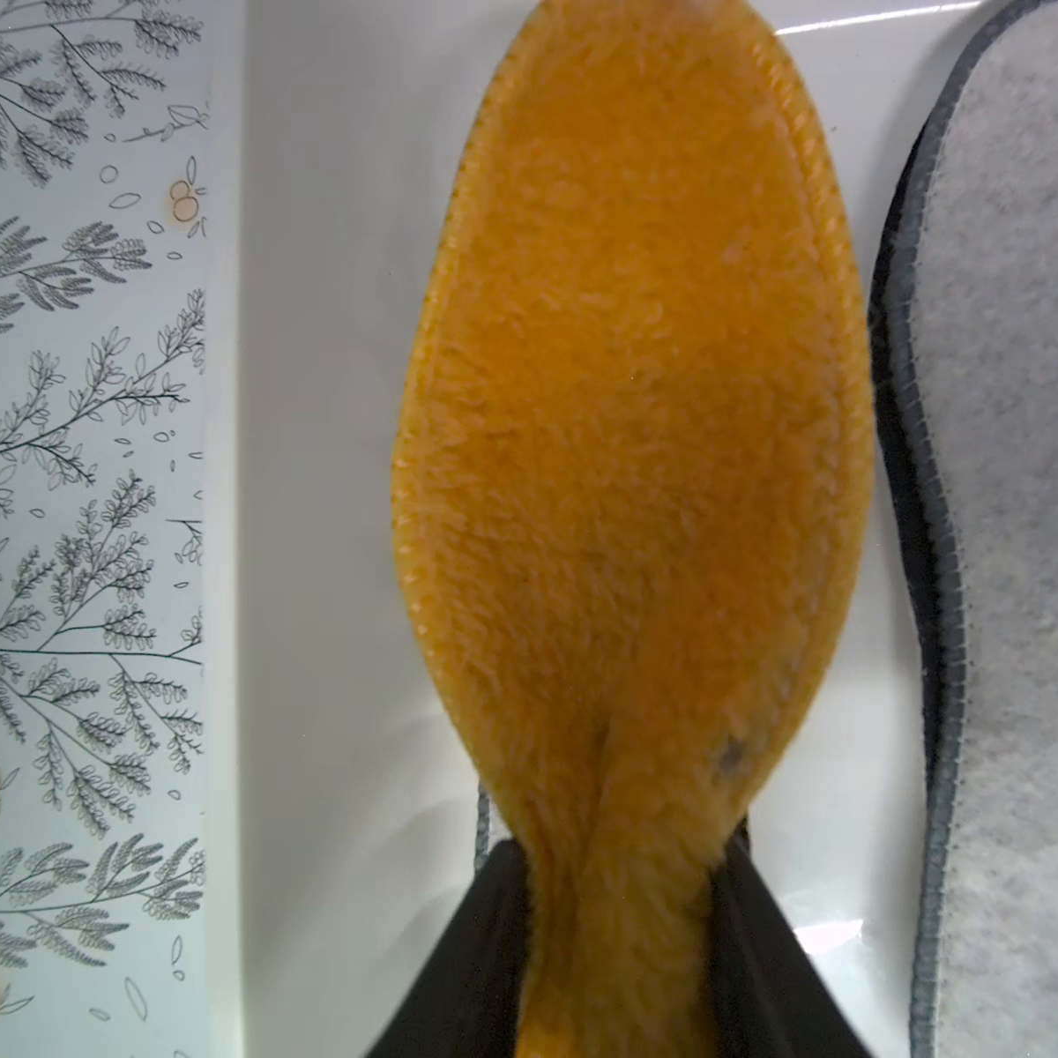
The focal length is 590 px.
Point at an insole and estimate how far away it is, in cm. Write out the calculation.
Pixel: (633, 412)
Edges: (393, 529), (864, 529)
Apparent size = 864 - 393 = 471 px
Physical size ~ 7.1 cm
Distance = focal length * physical size / apparent size = 590 * 7.1 / 471 = 8.9 cm
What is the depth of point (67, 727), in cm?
19.1
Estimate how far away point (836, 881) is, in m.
0.151
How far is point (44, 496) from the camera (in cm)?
19.7
